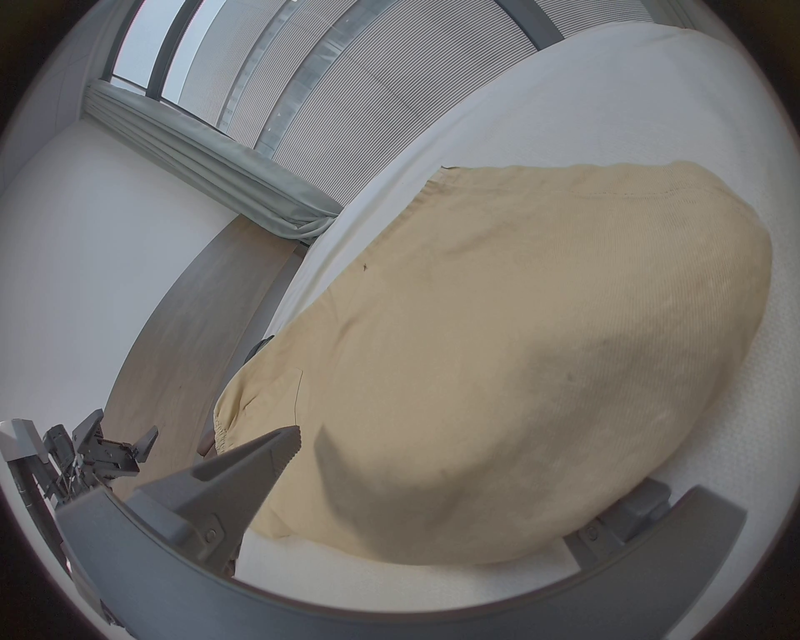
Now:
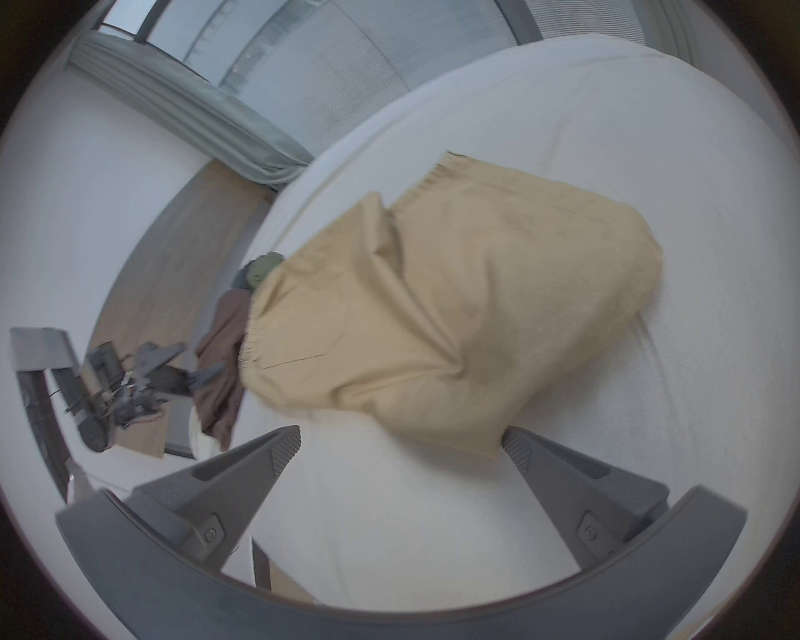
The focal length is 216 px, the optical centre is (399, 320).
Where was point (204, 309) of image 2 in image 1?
[227, 377]
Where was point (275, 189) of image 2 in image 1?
[306, 243]
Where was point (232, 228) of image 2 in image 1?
[260, 288]
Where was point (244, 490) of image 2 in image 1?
on the gripper
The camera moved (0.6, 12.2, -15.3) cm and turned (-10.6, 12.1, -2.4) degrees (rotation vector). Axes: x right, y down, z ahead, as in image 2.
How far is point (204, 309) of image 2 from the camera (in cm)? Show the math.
Same point in image 1: (227, 377)
Lens distortion: too large to triangulate
Depth by eye ≈ 71.8 cm
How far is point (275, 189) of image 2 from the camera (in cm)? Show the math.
Same point in image 1: (306, 243)
Lens distortion: too large to triangulate
Depth by eye ≈ 106.4 cm
